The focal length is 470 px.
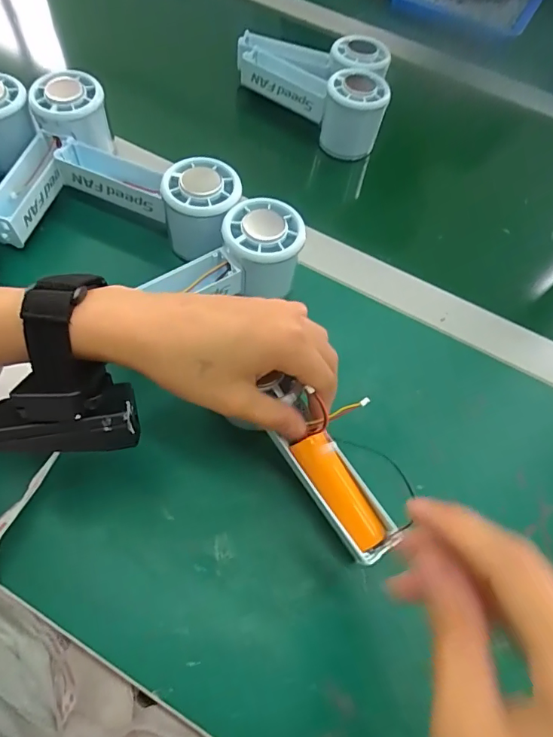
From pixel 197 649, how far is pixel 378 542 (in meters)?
0.114

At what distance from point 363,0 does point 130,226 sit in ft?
1.680

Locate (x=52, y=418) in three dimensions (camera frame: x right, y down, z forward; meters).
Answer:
(-0.108, 0.024, 0.220)

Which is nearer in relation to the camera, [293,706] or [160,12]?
[293,706]

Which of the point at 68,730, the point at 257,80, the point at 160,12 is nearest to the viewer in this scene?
the point at 68,730

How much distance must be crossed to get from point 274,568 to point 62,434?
144mm

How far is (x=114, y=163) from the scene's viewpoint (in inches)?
14.49

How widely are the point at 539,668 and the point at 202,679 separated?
18.3cm

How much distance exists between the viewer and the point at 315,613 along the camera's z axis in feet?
0.871

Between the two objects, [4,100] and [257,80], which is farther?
[257,80]

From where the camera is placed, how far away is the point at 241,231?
1.065 ft

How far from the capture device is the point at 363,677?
0.252 m

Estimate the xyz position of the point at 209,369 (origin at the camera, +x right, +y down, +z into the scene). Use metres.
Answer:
(-0.031, 0.000, 0.219)

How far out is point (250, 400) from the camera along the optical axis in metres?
0.230

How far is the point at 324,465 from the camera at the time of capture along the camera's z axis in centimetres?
26.7

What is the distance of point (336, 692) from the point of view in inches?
9.80

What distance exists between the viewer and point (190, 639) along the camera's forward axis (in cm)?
25.2

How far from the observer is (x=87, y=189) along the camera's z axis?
1.225ft

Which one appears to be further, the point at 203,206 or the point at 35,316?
the point at 203,206

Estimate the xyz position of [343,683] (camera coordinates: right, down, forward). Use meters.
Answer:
(0.035, 0.169, 0.251)

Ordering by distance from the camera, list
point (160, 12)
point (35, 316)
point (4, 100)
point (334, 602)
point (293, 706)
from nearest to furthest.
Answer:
1. point (35, 316)
2. point (293, 706)
3. point (334, 602)
4. point (4, 100)
5. point (160, 12)

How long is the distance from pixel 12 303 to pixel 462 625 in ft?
0.744

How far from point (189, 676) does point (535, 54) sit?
752 millimetres
